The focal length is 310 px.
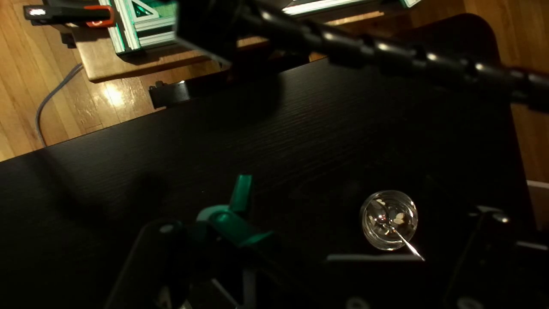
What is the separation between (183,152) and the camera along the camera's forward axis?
0.581 metres

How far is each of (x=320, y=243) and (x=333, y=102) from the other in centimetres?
29.3

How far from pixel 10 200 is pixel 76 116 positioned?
2.532ft

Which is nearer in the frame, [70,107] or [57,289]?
[57,289]

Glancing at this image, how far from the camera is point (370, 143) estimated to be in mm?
658

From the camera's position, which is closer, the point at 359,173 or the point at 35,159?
the point at 35,159

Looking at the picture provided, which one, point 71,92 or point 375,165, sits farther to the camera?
point 71,92

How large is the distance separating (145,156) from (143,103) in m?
0.755

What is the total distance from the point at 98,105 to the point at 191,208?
0.859m

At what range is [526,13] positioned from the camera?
186.9 cm

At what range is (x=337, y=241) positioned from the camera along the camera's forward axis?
0.662 meters

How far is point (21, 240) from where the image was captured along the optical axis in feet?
1.762

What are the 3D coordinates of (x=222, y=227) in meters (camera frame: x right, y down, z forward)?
(-0.019, 0.025, 0.111)

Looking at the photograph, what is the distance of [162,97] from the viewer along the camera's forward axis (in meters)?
1.023

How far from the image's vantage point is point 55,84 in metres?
1.189

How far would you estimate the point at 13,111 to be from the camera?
46.18 inches

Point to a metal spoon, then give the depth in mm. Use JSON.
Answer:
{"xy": [408, 245], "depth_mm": 616}

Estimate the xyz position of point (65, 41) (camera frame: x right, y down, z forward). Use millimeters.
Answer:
(-332, -180, 497)
